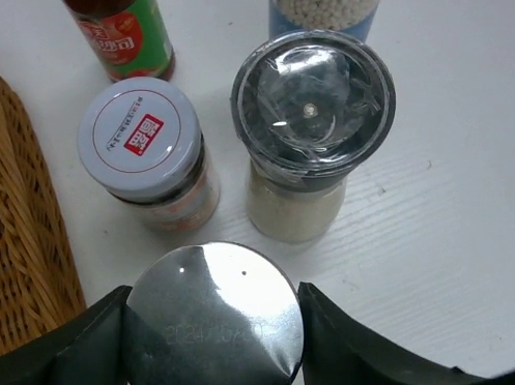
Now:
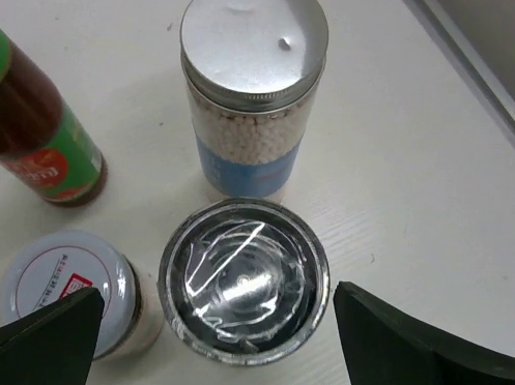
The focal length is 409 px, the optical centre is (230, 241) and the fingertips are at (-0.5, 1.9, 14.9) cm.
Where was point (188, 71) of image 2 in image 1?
out of view
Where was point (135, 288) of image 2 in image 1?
[200, 143]
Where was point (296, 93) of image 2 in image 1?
out of view
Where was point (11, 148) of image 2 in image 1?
[97, 7]
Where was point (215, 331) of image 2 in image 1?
[280, 141]
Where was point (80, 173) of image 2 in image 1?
[152, 52]
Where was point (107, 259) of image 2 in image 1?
[178, 103]
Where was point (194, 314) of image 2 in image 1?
[262, 125]
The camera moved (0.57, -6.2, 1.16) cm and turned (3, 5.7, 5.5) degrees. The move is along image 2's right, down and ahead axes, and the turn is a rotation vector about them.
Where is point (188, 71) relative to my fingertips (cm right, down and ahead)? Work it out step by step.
Same point in image 1: out of view, so can't triangulate
Estimated depth ≈ 16.0 cm
Right of the camera = (x - centre x) * depth / focal length = (188 - 230) * 16.0 / 409 = -1.6 cm
Down from the camera = (y - centre y) * depth / focal length = (71 - 241) * 16.0 / 409 = -6.7 cm
From the fingertips = (right, down, depth) - fingertips = (-1.6, -6.7, 16.0) - (-0.5, 1.9, 14.9) = (-1.1, -8.6, 1.1) cm
Between the fingers? no
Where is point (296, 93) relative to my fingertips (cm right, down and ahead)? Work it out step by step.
Same point in image 1: out of view, so can't triangulate
Estimated depth ≈ 15.7 cm
Right of the camera = (x - centre x) * depth / focal length = (296 - 230) * 15.7 / 409 = 2.5 cm
Down from the camera = (y - centre y) * depth / focal length = (93 - 241) * 15.7 / 409 = -5.7 cm
From the fingertips = (right, down, depth) - fingertips = (2.5, -5.7, 15.7) - (-0.5, 1.9, 14.9) = (3.0, -7.6, 0.8) cm
Between the fingers? no
